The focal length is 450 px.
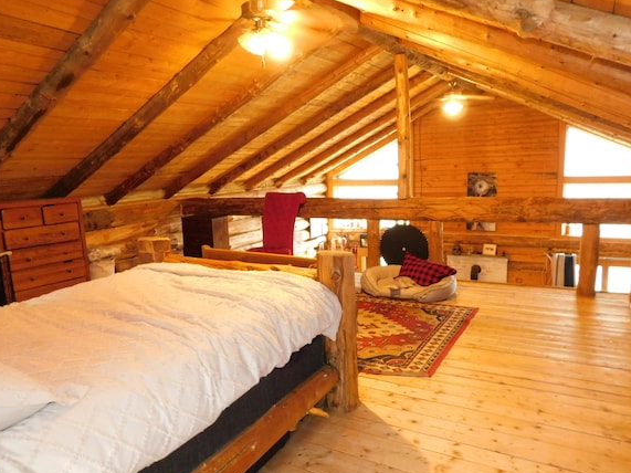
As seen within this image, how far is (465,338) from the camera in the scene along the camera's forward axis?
344 cm

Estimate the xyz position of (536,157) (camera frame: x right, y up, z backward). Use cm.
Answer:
(393, 140, -804)

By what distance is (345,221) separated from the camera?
1046 centimetres

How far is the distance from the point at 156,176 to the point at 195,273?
3190mm

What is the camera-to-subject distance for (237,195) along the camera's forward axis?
7.24 metres

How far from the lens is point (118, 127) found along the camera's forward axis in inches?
155

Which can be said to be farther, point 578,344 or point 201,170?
point 201,170

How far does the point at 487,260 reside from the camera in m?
8.50

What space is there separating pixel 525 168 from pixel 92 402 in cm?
837

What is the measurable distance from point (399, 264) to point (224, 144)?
2.55 m

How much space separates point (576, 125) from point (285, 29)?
5.45m

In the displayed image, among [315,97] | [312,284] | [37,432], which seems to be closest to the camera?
[37,432]

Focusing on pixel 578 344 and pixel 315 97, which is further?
pixel 315 97

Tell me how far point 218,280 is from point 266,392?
0.70 meters

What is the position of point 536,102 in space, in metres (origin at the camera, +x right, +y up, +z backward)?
(2.57, 1.56, -5.25)

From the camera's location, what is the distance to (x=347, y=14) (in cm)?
352

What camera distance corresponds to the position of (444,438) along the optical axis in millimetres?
2236

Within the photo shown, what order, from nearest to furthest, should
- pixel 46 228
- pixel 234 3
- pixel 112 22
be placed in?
pixel 112 22
pixel 234 3
pixel 46 228

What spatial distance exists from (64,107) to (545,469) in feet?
12.1

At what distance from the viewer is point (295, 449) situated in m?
2.20

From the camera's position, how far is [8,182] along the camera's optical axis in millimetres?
3857

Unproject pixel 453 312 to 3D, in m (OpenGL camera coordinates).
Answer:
(1.23, -0.67, -4.01)

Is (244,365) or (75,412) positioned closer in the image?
(75,412)
